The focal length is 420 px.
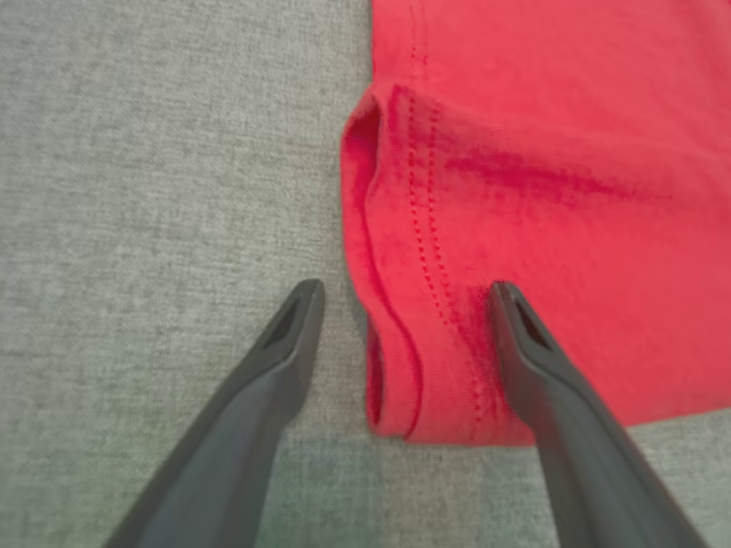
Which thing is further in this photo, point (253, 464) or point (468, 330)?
point (468, 330)

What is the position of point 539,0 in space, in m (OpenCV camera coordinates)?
(0.066, -0.105, 0.154)

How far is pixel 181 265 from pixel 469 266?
67 millimetres

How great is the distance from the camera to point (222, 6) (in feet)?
0.404

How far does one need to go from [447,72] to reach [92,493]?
13.6 centimetres

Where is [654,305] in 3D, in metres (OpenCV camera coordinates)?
(0.081, 0.009, 0.112)

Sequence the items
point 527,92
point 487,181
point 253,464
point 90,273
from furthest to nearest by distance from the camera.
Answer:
point 527,92, point 487,181, point 90,273, point 253,464

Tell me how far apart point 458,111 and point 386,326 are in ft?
0.192

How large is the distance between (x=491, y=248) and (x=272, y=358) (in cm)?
6.2

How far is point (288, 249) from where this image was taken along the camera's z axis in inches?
3.92

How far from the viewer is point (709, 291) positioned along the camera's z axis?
0.381 ft

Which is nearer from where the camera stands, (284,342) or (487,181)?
(284,342)

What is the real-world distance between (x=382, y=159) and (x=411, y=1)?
0.067m

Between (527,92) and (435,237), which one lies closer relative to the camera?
(435,237)

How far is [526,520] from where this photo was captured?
0.293 ft

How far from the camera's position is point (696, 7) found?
0.584 ft

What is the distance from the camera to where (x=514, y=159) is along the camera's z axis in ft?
0.361

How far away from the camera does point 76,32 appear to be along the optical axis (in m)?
0.111

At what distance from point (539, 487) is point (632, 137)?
0.116 meters

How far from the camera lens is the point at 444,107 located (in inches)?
4.16

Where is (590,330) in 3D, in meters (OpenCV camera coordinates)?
(0.059, 0.015, 0.106)

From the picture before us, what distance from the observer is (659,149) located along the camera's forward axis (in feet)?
0.401

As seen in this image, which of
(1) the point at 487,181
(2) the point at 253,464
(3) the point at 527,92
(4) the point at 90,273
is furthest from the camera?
(3) the point at 527,92
